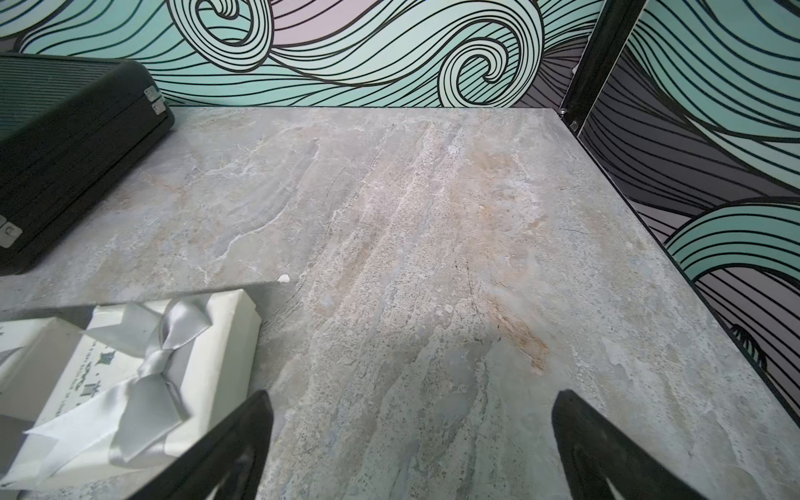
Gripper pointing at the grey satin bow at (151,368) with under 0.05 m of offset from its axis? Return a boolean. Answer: false
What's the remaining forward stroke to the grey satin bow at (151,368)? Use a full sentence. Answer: The grey satin bow at (151,368) lies ahead of the gripper tips, along the gripper axis, by 0.032 m.
